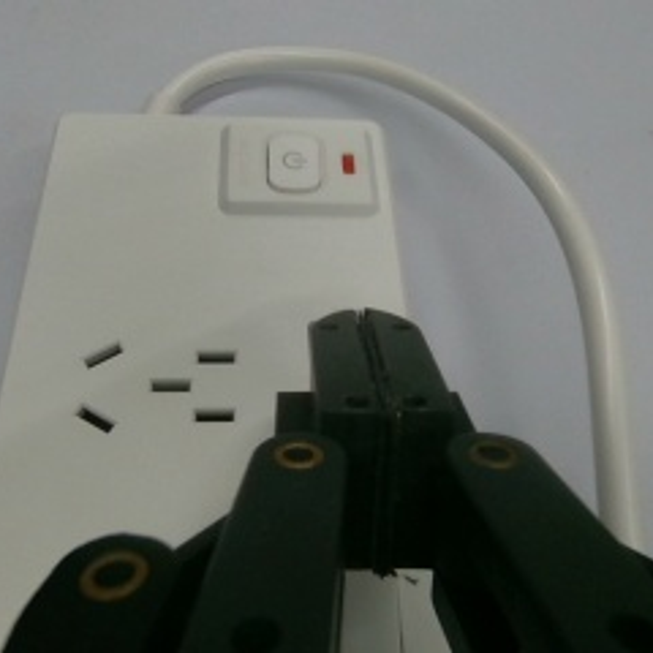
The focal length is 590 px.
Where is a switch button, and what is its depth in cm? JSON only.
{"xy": [292, 148], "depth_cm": 14.9}
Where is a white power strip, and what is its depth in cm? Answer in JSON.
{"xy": [216, 235], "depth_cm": 13.8}
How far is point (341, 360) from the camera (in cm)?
9.0
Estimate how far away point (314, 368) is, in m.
0.089
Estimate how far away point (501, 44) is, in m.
0.216
